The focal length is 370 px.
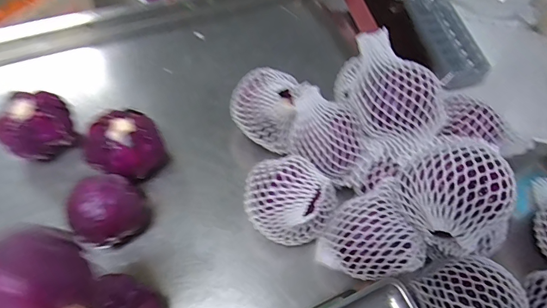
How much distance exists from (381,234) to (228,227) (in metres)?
0.229

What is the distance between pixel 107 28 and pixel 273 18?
364 millimetres

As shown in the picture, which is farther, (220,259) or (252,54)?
(252,54)

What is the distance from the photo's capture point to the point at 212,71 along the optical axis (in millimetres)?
744

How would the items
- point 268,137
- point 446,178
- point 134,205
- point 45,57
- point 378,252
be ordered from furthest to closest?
point 45,57 > point 268,137 > point 134,205 > point 378,252 > point 446,178

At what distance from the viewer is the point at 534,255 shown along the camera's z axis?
0.616 meters

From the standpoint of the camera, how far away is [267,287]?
522mm

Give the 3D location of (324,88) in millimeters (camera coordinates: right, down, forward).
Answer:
(96, -124, 689)

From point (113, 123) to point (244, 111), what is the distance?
195 millimetres

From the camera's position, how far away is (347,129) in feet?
1.774

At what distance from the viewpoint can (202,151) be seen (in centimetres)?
63.1

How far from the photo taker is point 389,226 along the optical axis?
0.463m

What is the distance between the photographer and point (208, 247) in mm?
542

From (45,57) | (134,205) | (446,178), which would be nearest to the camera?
(446,178)

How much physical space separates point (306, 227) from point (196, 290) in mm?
184

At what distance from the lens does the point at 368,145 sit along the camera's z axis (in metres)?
0.551

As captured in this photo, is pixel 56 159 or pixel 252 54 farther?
pixel 252 54

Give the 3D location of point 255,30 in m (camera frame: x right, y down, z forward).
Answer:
(-0.040, -0.280, 0.828)

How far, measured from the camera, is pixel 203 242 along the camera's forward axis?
54.4cm

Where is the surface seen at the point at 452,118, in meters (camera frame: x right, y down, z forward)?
(0.288, -0.057, 0.594)

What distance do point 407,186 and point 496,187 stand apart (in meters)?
0.092

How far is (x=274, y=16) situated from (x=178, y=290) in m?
0.636

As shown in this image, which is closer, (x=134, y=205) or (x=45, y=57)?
(x=134, y=205)
